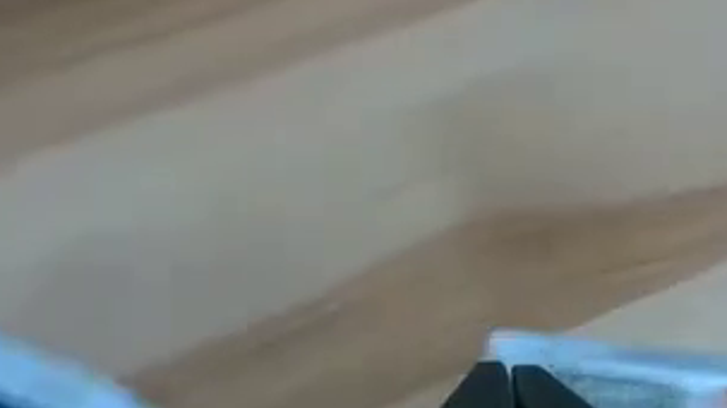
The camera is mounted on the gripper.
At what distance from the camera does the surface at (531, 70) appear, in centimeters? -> Roughly 13.4 cm.
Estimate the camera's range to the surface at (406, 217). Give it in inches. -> 5.0 in or so.
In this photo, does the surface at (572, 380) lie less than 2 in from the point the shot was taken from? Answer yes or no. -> No
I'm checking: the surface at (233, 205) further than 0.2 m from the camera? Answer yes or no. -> No
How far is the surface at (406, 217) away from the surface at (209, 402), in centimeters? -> About 4.3 cm apart.
